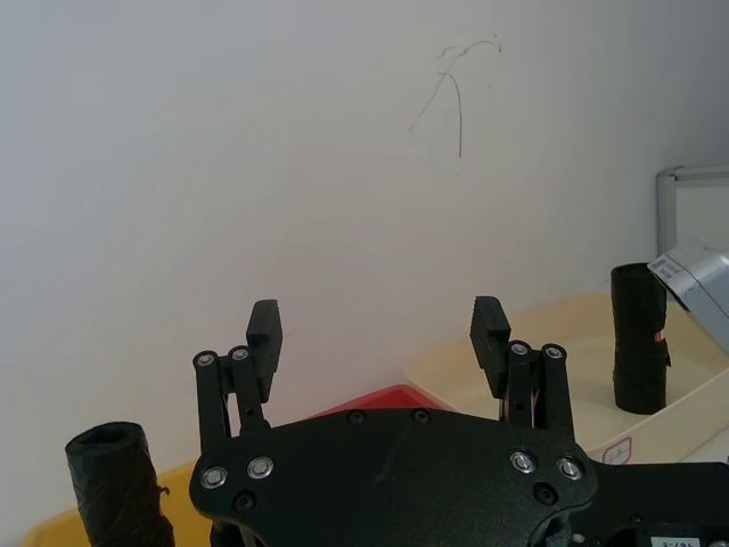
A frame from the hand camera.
Input: Tell me how far it is between the spot at pixel (607, 423) and the spot at pixel (283, 120). [centimeters]
Output: 47 centimeters
Input: depth from camera for the spot at pixel (727, 156)
[centimeters]
Output: 89 centimeters
Input: Any idea how far the spot at pixel (393, 168) is from the spot at pixel (464, 56) (centimeters)?
Output: 17 centimeters
Input: For the spot at pixel (393, 168) and the spot at pixel (542, 282), which is farther from the camera?
Output: the spot at pixel (542, 282)
Input: How far does the spot at pixel (607, 423) lie from the point of view of this shot (centimeters)?
Output: 47 centimeters
Input: distance camera the spot at pixel (464, 56)
[centimeters]
Output: 55 centimeters
Input: Does the gap between the lens and the spot at pixel (301, 350) exceed 31 centimeters? Write 1 for yes and 0 for no.
Output: 1
